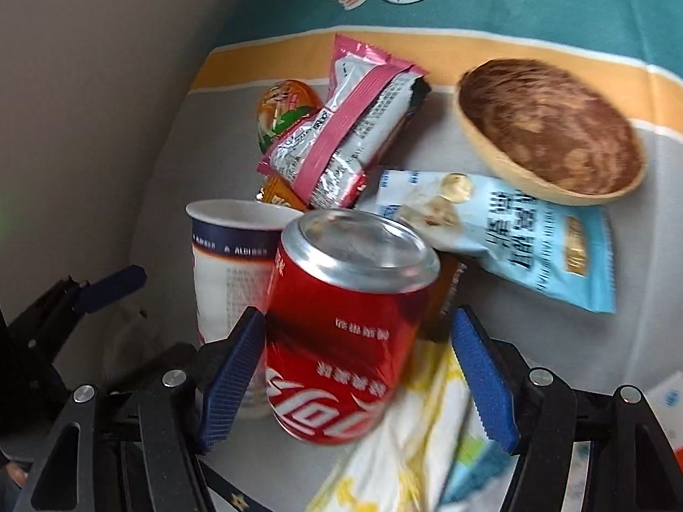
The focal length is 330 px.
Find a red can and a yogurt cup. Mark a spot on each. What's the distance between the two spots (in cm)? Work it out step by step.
Red can: at (347, 328), depth: about 10.2 cm
Yogurt cup: at (225, 268), depth: about 12.4 cm
Difference in the image plane: about 5.1 cm
Depth difference = 12.4 - 10.2 = 2.2 cm
Distance = sqrt(difference in the image plane^2 + depth difference^2) = sqrt(5.1^2 + 2.2^2) = 5.6 cm
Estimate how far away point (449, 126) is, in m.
0.185
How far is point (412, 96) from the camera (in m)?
0.167
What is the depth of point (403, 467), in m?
0.105
